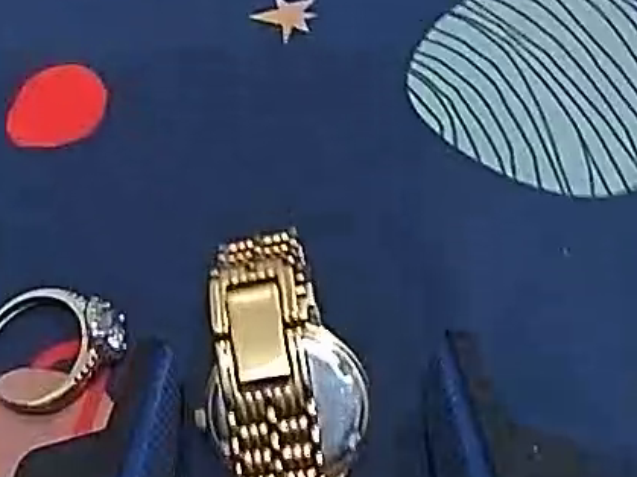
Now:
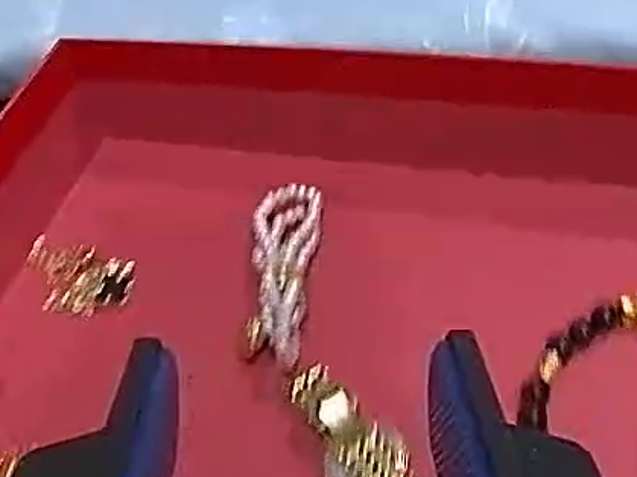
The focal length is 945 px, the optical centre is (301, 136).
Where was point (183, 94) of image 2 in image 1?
out of view
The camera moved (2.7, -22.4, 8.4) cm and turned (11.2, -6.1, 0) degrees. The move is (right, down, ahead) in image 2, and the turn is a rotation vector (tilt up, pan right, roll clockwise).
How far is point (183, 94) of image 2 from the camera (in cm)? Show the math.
Match in image 1: out of view, so can't triangulate
Depth ~ 32.4 cm
